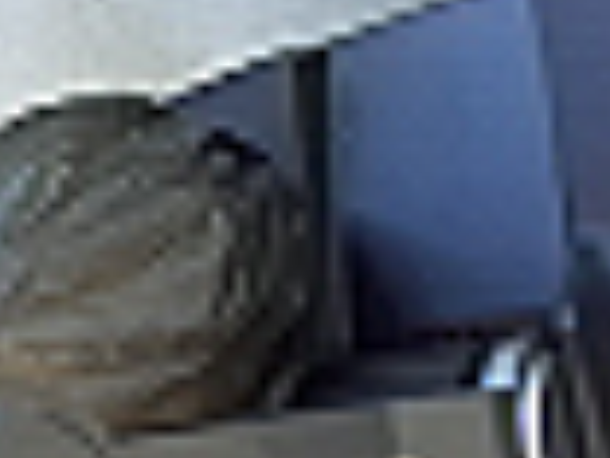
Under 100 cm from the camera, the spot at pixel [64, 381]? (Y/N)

Y

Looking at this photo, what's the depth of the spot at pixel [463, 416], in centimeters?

around 56.1 cm

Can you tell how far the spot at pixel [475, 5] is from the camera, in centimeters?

around 70.1 cm

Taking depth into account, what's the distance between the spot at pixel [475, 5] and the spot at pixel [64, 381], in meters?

around 0.354 m

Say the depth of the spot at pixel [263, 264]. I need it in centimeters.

around 65.4 cm

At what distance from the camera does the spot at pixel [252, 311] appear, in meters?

around 0.646 m

